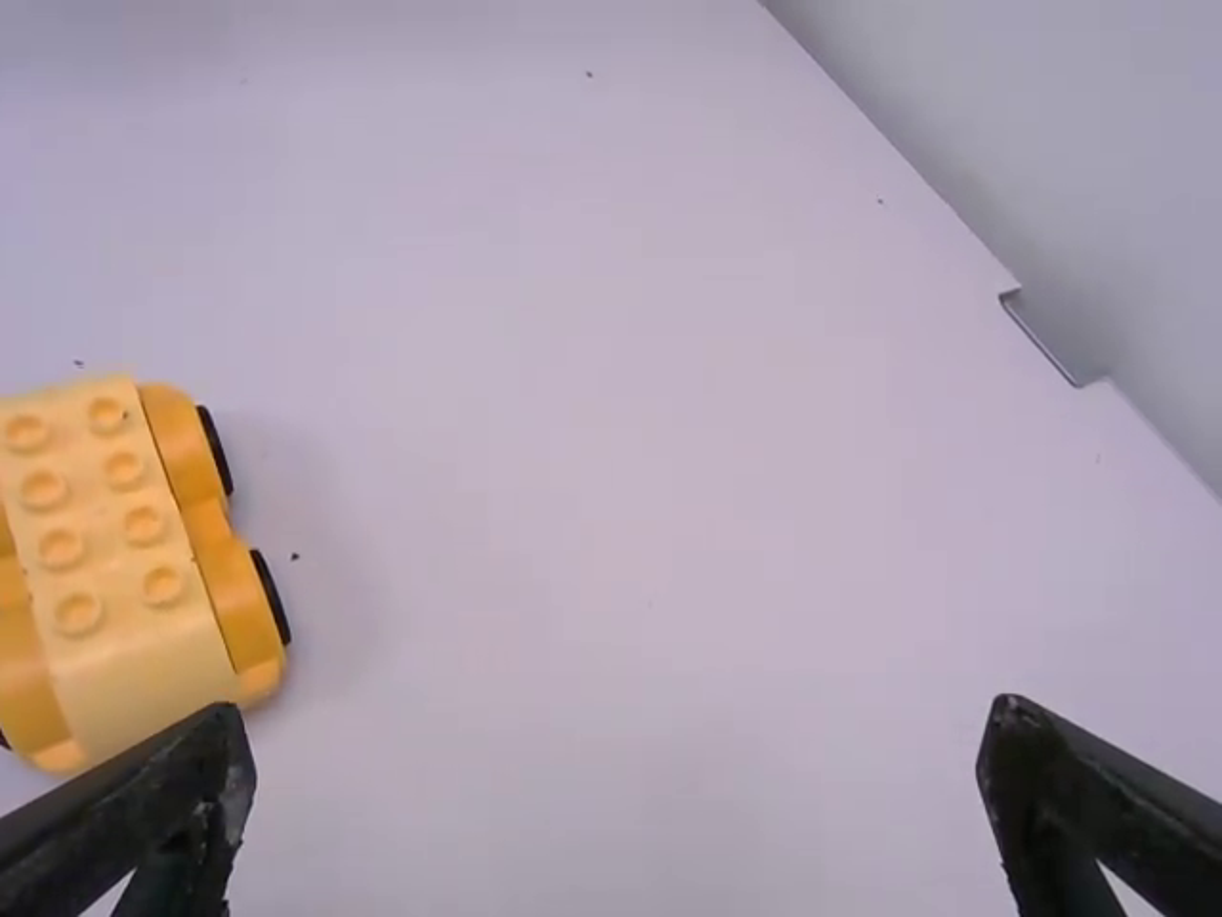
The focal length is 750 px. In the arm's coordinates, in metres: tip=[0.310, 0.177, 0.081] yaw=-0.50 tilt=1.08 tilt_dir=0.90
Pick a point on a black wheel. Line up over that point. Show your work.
Black wheel: pixel (256, 554)
Going straight down, the gripper lands at: (476, 860)
Gap right in the image ≈ -0.067 m
Gap up in the image ≈ 0.065 m
Image right, in the arm's axes = (cos(yaw), sin(yaw)) = (cos(-0.50), sin(-0.50)) = (0.878, -0.479)
Image up, in the arm's axes = (-sin(yaw), cos(yaw)) = (0.479, 0.878)
Move = gap right × image right + gap up × image up = -0.067 × (0.878, -0.479) + 0.065 × (0.479, 0.878) = (-0.028, 0.089) m
New position = tip + move = (0.310, 0.177) + (-0.028, 0.089) = (0.282, 0.266) m
Distance to move = √((-0.028)² + 0.089²) = 0.093 m
Lined up before the move (within 0.02 m)? 0.093 ≥ 0.02, so no
